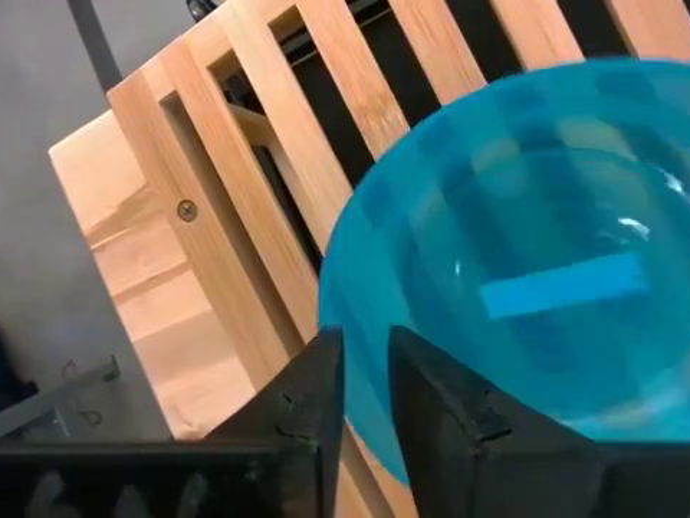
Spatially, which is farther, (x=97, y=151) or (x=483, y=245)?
(x=97, y=151)

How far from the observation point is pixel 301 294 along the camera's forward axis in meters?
0.168

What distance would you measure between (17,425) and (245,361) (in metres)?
1.166

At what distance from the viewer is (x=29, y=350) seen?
4.811 feet

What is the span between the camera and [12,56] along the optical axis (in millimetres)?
1329

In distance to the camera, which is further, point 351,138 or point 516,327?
point 351,138

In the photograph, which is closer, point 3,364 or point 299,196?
point 299,196

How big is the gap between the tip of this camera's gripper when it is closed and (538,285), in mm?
53

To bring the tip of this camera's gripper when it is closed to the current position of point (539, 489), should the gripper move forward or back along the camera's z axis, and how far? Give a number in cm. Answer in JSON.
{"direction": "back", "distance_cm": 6.4}

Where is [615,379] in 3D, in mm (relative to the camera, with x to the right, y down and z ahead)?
(73, 33, 128)

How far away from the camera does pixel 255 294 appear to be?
0.174 metres

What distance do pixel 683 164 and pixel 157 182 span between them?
169mm

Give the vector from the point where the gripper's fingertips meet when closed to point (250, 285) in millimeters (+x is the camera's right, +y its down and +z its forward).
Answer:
(-41, -10, 65)

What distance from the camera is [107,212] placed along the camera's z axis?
38.8 cm

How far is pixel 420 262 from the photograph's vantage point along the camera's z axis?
132mm

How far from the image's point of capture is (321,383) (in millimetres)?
74

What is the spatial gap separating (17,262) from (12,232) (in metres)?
0.097

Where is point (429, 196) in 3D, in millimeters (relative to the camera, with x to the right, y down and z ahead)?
(23, -17, 129)

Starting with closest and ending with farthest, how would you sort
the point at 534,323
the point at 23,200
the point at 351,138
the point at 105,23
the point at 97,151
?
the point at 534,323
the point at 351,138
the point at 97,151
the point at 105,23
the point at 23,200

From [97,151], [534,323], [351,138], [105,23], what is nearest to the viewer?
[534,323]

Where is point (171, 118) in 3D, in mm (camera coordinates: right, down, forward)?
(-66, -54, 175)

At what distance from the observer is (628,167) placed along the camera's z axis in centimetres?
12.4

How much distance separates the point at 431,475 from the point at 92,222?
1.310ft

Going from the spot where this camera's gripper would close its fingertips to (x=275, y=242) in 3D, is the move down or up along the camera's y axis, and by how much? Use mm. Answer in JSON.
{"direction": "up", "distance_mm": 26}

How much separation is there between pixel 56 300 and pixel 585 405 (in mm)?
1608

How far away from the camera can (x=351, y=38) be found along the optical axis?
0.153 metres

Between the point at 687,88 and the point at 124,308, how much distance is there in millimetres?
405
